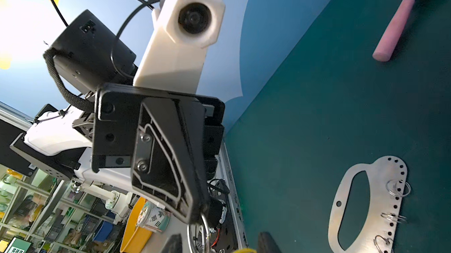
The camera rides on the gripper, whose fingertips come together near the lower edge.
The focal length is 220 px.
In the gripper frame, what is the left/right and up/down move toward the pink handle near column 392, row 35?
(1) left by 28.8 cm, then up by 3.2 cm (2) right by 28.8 cm, then down by 3.2 cm (3) right by 28.8 cm, then up by 3.2 cm (4) left by 28.8 cm, then down by 3.2 cm

3

Could you estimate how far the pink handle near column 392, row 35 is from the camera?
(1) 72.2 cm (2) 36.6 cm (3) 142.5 cm

2

